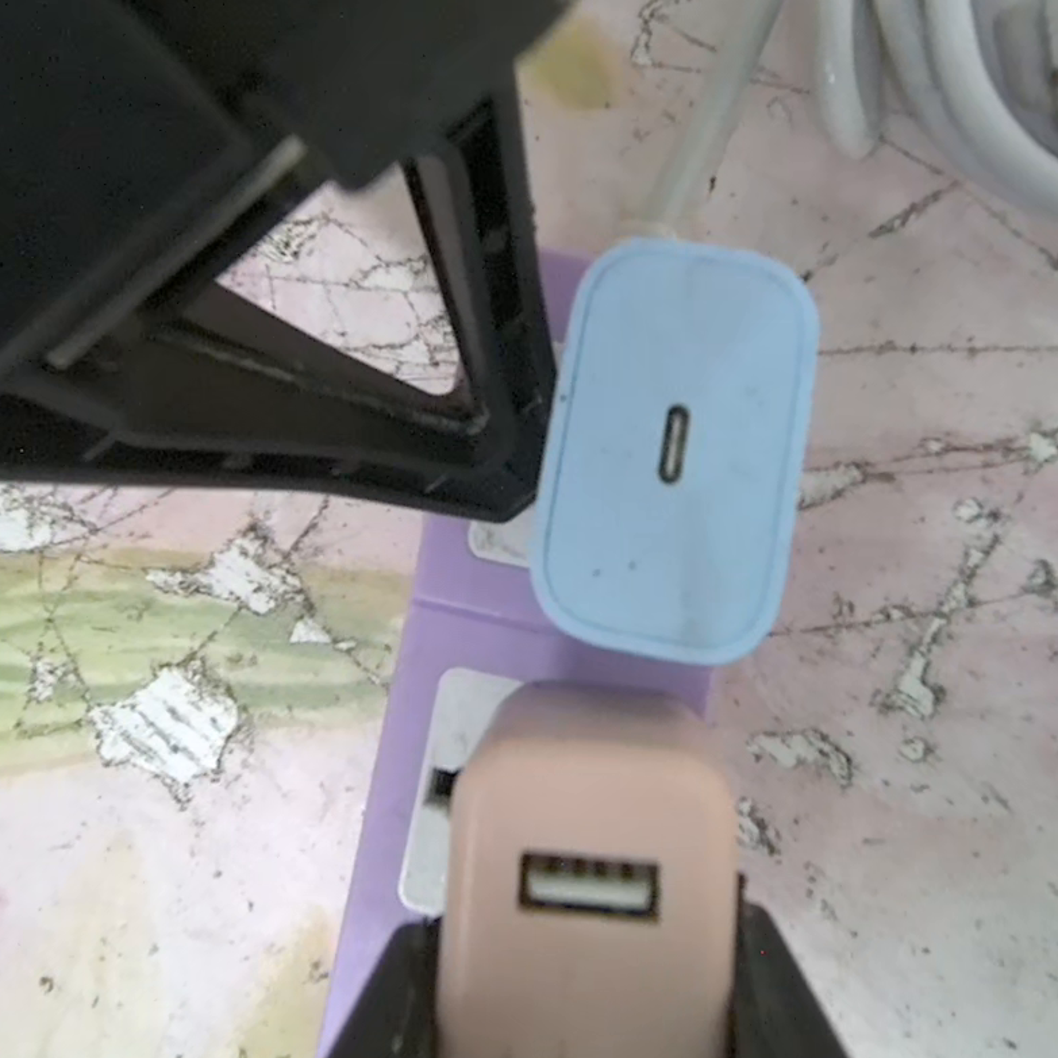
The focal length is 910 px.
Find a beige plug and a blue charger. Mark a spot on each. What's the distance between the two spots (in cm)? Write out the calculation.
Beige plug: pixel (581, 993), depth ≈ 7.9 cm
Blue charger: pixel (680, 414), depth ≈ 9.7 cm
Difference across the image ≈ 4.9 cm
Depth difference = 9.7 - 7.9 = 1.8 cm
Straight-line distance = √(difference across the image² + depth difference²) = √(4.9² + 1.8²) = 5.2 cm
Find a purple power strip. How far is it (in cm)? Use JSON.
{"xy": [473, 616], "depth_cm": 14.2}
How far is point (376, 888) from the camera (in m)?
0.142
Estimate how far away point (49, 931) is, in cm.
17.1
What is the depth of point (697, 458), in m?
0.096
